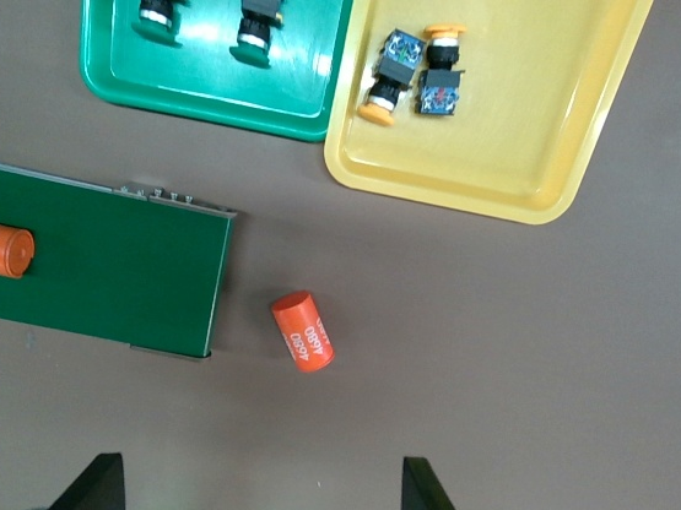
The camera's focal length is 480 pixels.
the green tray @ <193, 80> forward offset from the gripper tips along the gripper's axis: 332 mm.
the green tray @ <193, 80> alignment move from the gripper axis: 90 mm to the left, 236 mm up.
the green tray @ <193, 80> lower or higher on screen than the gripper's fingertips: Higher.
